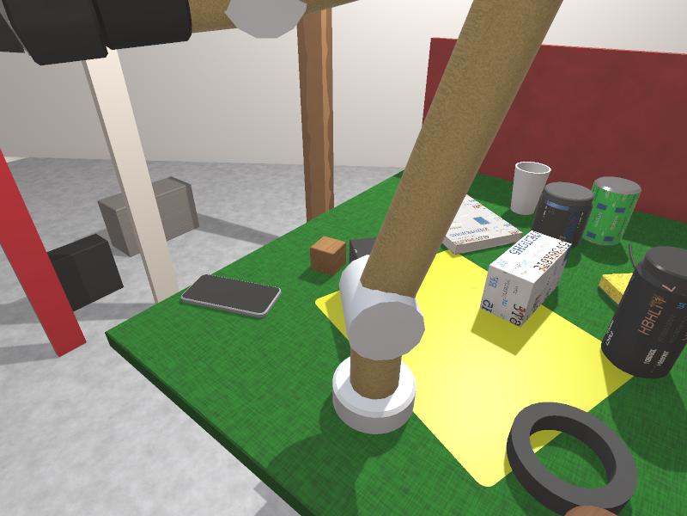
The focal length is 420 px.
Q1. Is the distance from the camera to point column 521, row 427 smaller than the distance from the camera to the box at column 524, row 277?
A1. Yes

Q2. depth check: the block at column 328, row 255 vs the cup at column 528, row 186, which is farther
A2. cup

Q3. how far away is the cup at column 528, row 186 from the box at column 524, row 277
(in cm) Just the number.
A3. 36.2

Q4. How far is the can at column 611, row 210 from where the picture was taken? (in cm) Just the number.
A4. 73.6

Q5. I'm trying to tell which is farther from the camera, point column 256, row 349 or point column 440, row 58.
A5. point column 440, row 58

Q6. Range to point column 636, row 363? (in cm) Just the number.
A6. 49.6

